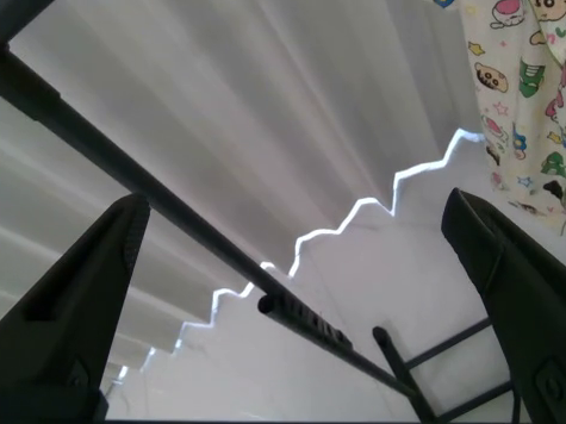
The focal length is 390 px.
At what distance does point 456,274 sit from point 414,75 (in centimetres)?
55.6

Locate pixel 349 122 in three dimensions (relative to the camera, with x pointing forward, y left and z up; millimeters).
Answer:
(1068, -183, 247)

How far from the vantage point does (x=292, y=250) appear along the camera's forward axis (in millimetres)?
1336

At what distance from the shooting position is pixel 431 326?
1048mm

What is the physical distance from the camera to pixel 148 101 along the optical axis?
83.1 cm

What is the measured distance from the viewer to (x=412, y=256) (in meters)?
1.171

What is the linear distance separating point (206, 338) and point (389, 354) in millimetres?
640

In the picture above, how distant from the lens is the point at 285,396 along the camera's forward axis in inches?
44.33

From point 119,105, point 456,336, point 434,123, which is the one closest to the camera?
point 119,105

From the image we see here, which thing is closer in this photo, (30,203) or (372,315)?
(30,203)

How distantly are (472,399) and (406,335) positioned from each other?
20.9 centimetres

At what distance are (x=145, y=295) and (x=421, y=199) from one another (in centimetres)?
93.2

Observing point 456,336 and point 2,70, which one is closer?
point 2,70

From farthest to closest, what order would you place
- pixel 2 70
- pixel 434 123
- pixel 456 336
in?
pixel 434 123 → pixel 456 336 → pixel 2 70

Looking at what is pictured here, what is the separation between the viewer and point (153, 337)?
4.380 ft

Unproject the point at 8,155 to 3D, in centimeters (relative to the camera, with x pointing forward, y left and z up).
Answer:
(80.1, 59.4, 12.3)

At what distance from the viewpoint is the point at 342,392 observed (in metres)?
1.061

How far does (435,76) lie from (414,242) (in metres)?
0.479

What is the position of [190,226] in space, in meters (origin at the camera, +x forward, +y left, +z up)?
(0.343, 0.084, -0.014)

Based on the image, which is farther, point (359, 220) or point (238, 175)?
point (359, 220)

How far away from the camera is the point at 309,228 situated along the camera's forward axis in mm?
1326

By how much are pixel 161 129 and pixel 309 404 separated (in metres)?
0.842

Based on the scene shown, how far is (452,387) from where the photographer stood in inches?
37.59
